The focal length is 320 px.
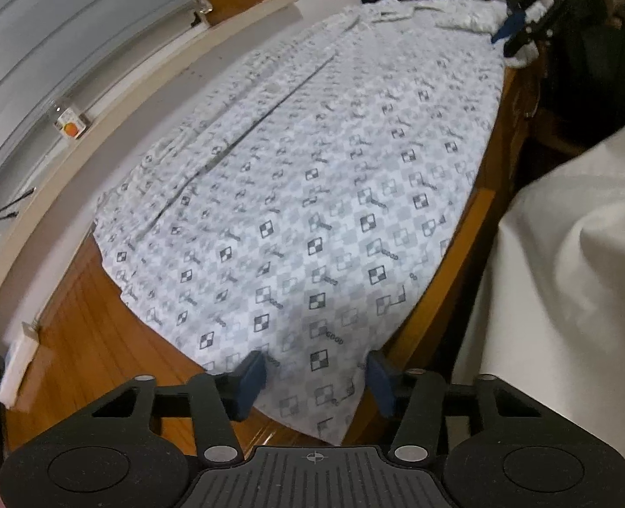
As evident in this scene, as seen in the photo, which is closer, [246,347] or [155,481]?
[155,481]

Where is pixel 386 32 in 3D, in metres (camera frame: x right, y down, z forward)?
(0.111, -0.345, 0.404)

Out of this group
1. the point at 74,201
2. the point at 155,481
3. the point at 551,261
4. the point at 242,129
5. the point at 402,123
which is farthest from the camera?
the point at 74,201

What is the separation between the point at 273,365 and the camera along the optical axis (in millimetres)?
165

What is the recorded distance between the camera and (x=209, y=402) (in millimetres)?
77

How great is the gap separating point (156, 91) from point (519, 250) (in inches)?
18.89

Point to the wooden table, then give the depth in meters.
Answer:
(91, 357), 0.239 meters

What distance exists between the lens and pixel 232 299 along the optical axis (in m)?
0.200

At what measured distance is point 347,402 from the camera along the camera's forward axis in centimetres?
14.2

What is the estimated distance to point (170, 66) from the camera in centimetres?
38.2

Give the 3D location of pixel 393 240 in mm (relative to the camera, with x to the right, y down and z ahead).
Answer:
(47, -8, 185)

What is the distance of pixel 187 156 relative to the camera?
1.176 feet

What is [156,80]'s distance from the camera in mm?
374

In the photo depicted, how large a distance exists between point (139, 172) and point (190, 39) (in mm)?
318

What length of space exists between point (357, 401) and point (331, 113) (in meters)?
0.250

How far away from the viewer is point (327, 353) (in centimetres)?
16.1

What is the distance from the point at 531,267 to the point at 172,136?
0.454m

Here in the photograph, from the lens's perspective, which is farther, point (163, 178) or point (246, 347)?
point (163, 178)
